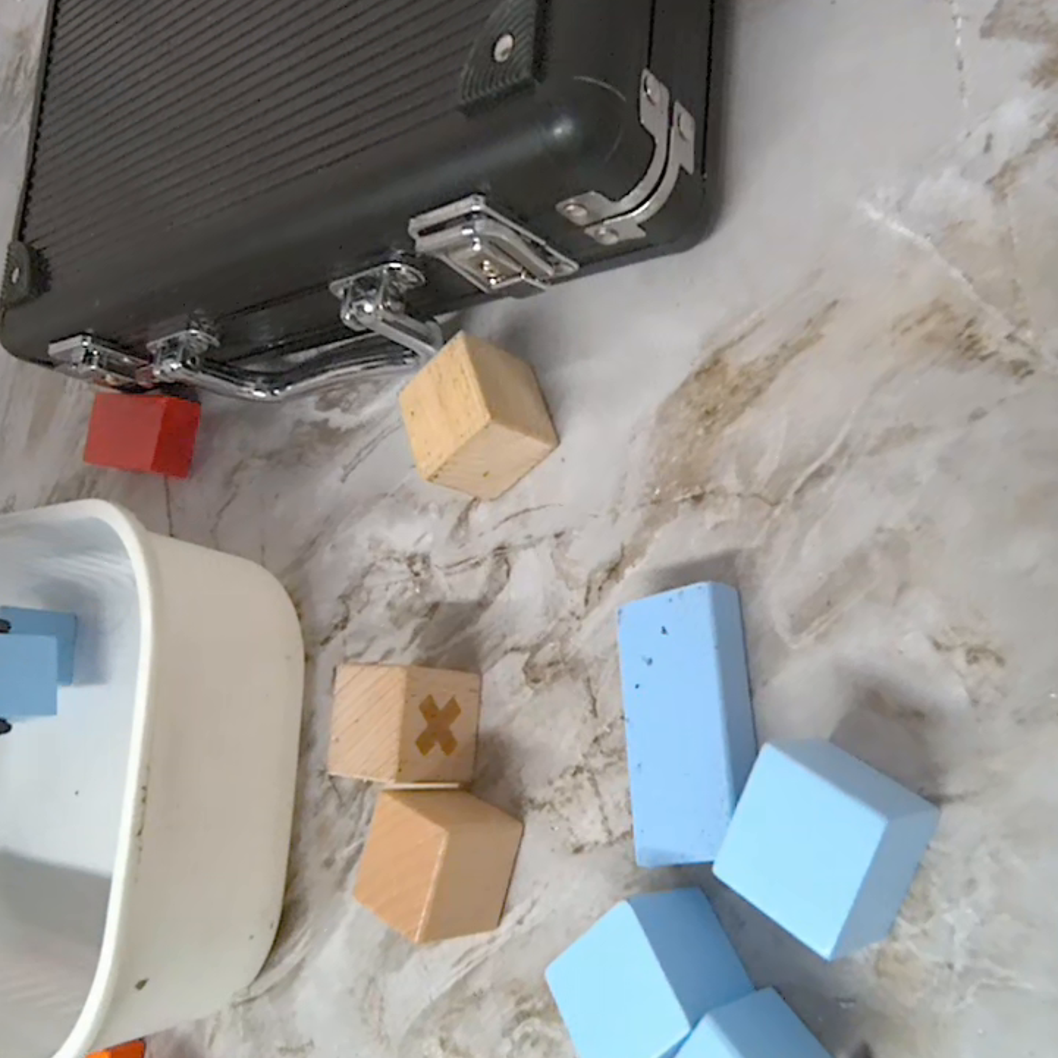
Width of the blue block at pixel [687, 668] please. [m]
Just about 0.031 metres.
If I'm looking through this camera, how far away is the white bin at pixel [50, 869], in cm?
About 41.7 centimetres from the camera.
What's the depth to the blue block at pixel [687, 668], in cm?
Around 23.7 centimetres.
